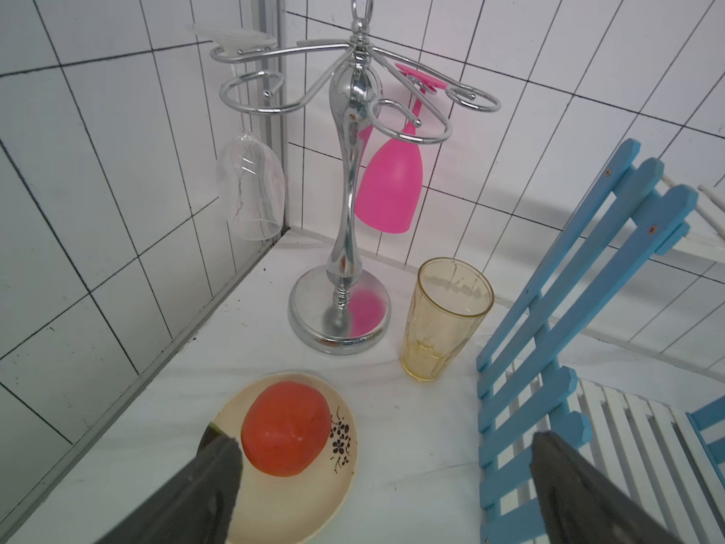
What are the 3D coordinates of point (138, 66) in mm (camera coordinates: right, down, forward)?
(-211, -181, 293)

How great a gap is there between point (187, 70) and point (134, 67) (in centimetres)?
6.3

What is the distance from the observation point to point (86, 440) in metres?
0.345

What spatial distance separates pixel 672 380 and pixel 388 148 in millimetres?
538

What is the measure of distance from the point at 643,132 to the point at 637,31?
107mm

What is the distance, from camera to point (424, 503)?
300 mm

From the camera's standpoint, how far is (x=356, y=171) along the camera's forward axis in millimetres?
315

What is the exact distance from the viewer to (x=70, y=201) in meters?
0.274

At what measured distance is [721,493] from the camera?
340 millimetres

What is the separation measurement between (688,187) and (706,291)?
41.8 cm

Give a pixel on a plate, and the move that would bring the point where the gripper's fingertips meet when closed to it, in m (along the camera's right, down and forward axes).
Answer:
(302, 499), offset (-0.059, 0.146, 0.188)

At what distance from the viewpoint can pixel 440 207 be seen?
0.483 m

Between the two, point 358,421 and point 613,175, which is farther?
point 358,421

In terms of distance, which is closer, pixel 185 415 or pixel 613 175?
pixel 613 175

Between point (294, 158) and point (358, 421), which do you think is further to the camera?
point (294, 158)

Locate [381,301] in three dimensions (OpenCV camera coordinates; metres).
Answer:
(0.029, 0.040, 0.447)

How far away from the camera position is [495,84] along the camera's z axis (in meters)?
0.379

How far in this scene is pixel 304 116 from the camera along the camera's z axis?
475 mm
